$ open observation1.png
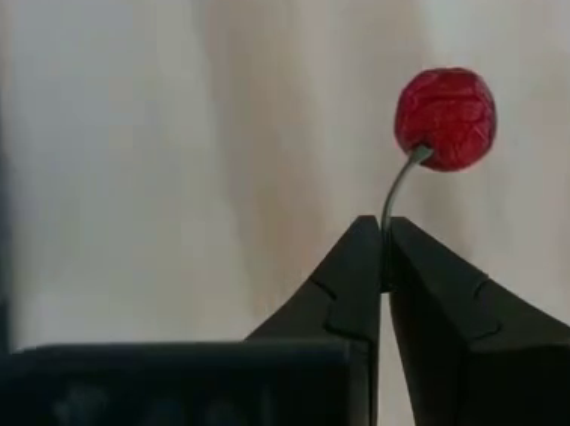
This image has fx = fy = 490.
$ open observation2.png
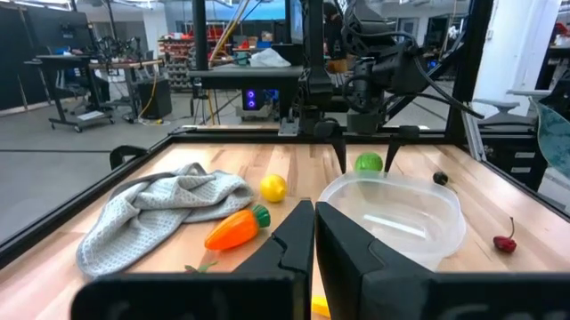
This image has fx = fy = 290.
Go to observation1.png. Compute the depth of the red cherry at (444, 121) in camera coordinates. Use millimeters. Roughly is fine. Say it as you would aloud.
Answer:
One hundred fifteen millimetres
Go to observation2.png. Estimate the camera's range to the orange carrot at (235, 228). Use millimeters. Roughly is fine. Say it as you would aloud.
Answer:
Three hundred fifty-eight millimetres
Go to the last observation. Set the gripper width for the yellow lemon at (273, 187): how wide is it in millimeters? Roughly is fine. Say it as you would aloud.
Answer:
Forty-three millimetres
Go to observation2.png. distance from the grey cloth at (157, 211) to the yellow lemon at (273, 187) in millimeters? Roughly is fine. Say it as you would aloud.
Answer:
One hundred seventy-five millimetres
